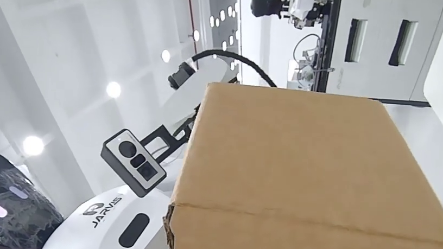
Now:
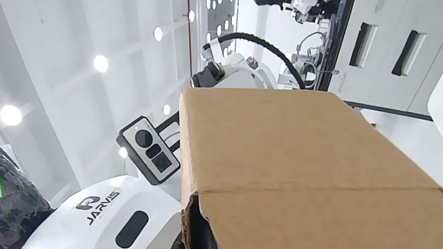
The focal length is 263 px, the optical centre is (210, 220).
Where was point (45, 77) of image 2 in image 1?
[63, 107]
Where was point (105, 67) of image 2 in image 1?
[118, 92]
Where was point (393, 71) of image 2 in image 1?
[390, 62]
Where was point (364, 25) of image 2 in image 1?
[354, 21]
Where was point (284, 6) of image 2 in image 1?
[282, 14]
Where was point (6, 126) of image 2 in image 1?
[29, 156]
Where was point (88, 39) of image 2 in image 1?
[100, 68]
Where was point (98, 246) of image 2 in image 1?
[102, 246]
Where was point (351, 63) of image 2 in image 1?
[346, 59]
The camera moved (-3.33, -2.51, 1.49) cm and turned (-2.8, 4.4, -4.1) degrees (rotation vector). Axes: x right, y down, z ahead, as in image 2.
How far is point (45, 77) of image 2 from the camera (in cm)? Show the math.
Match in image 1: (63, 107)
Lens distortion: too large to triangulate
Estimated depth ≈ 316.8 cm
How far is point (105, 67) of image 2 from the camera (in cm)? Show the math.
Match in image 1: (118, 92)
Lens distortion: too large to triangulate
Estimated depth ≈ 398.9 cm
